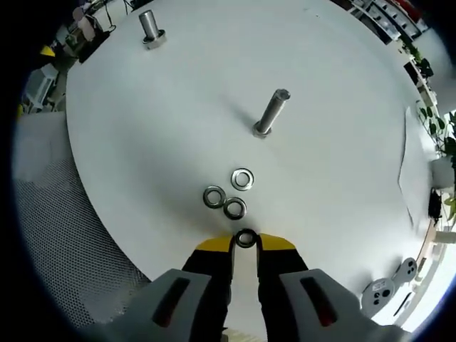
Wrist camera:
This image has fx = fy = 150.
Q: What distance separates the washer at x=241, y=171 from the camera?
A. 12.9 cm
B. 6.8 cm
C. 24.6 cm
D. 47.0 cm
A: A. 12.9 cm
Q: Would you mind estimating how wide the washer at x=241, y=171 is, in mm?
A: 19 mm
